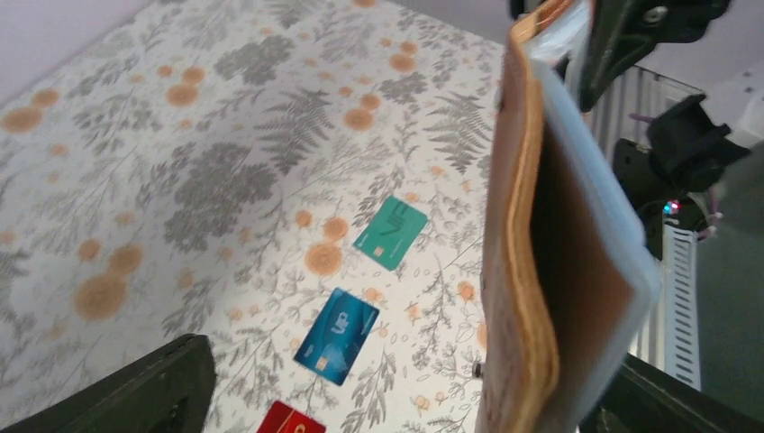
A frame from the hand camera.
The breadth of the thin card located at [327, 352] is about 2.1 inches.
The object referred to as the thin card located at [327, 352] is roughly 3.3 inches long.
The distance between the lens and the thin card located at [327, 352] is 15.1 inches.
